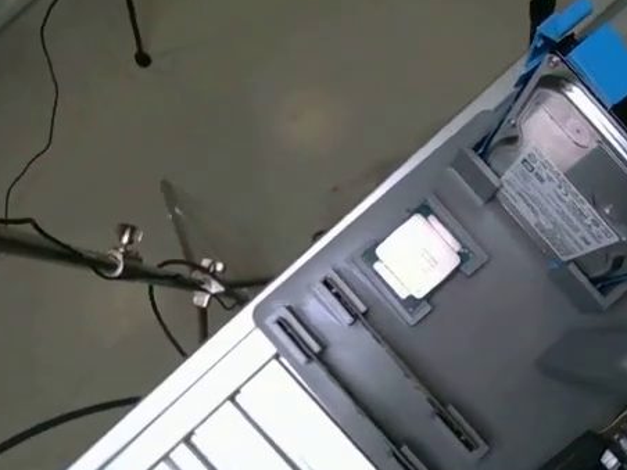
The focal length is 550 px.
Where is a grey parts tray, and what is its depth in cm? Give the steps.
Location: (436, 386)
Edges: (350, 436), (548, 260)
Span in pixels = √((548 − 350)² + (436 − 260)²) = 265 px
Actual span ≈ 16.9 cm
Depth = focal length × actual span ÷ span in pixels = 550 × 16.9 ÷ 265 = 35.1 cm
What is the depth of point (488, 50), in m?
1.26
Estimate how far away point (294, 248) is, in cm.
123.1
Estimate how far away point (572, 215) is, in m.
0.27
